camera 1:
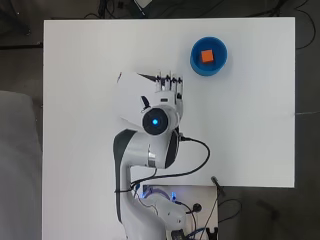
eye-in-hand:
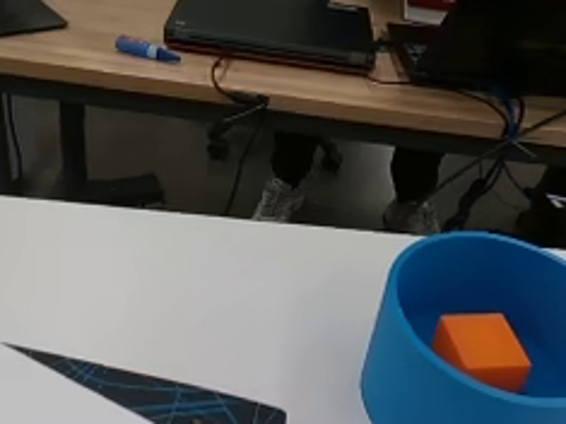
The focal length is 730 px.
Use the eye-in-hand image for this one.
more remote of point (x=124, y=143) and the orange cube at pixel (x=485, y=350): point (x=124, y=143)
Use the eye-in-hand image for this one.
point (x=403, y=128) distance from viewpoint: 1224 mm
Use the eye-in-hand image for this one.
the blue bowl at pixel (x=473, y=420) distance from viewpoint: 465 mm
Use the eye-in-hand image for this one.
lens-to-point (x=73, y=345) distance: 562 mm
